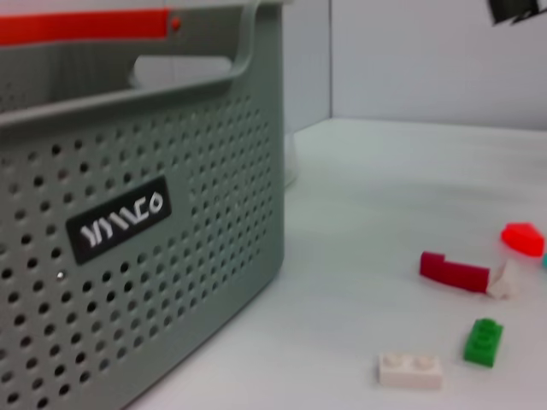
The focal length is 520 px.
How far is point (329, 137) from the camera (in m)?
0.81
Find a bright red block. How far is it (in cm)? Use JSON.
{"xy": [521, 237], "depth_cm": 41.5}
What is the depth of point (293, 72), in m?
0.82
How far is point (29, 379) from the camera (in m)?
0.21
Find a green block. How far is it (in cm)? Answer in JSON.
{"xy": [485, 337], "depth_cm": 29.6}
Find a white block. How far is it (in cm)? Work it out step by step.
Position in the image: (402, 371)
Opposite edges: (379, 369), (442, 373)
Size in the image = sqrt((442 - 379)^2 + (373 - 369)^2) = 63 px
Actual size: about 3.2 cm
Depth = focal length * actual size / size in the image = 520 * 3.2 / 63 = 26.4 cm
